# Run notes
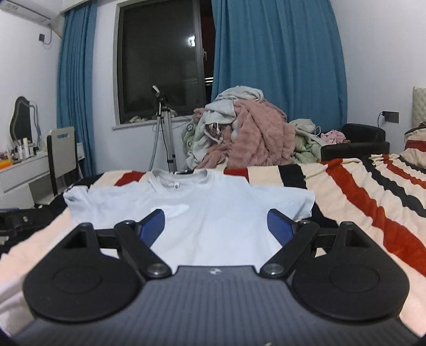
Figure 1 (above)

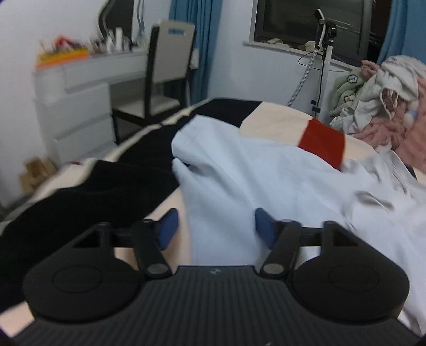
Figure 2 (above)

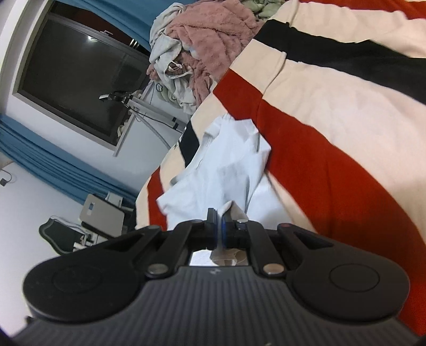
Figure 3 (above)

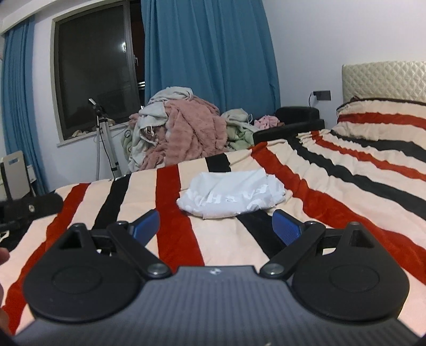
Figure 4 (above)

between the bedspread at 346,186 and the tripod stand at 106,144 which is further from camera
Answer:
That's the tripod stand.
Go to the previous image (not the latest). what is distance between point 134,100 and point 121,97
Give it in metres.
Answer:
Straight line: 0.10 meters.
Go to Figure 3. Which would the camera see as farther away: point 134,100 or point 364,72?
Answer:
That's point 134,100.
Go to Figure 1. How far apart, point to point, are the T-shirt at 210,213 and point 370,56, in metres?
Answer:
1.85 meters
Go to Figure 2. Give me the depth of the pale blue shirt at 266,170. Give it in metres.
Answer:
0.20 meters, roughly.
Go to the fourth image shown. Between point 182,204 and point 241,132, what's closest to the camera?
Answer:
Point 182,204, by the look of it.
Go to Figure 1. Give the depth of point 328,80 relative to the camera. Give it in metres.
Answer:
About 1.64 meters from the camera.
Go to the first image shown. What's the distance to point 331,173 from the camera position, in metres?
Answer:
It's about 0.64 meters away.
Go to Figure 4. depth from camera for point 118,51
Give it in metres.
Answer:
1.59 meters from the camera.
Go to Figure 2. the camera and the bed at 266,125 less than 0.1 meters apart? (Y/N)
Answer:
N
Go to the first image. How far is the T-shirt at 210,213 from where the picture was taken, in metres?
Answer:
I'd estimate 0.46 meters.
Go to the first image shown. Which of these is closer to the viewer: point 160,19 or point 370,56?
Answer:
That would be point 370,56.
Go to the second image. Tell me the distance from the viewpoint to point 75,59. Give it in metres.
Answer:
The depth is 0.65 meters.
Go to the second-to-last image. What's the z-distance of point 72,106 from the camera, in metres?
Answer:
It's roughly 1.47 meters from the lens.
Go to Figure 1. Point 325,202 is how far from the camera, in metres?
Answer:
0.50 meters or so.
